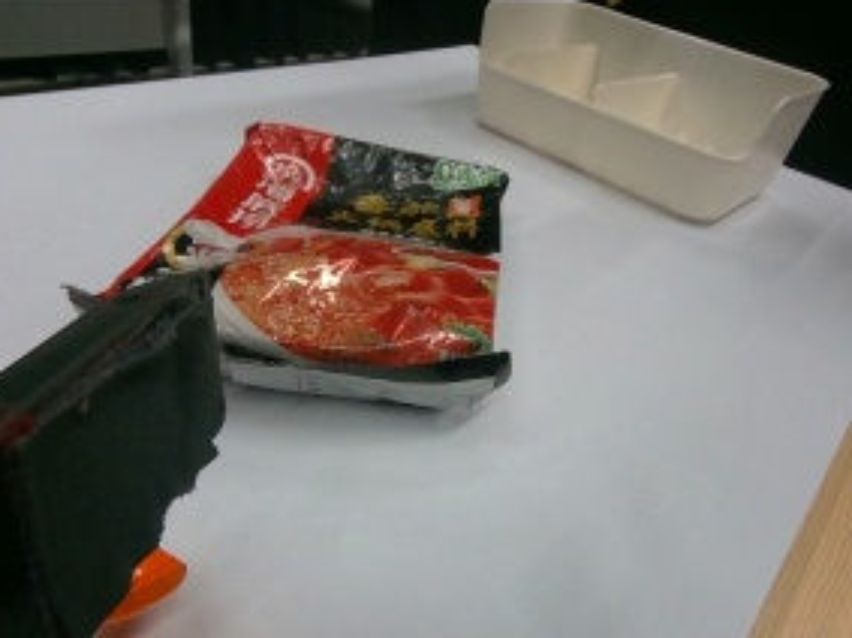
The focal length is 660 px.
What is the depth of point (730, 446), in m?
0.26
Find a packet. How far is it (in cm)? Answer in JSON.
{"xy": [386, 263], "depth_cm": 25.7}
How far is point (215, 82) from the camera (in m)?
0.51
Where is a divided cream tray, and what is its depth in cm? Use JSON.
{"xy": [648, 103], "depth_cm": 51.1}
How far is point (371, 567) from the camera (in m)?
0.19
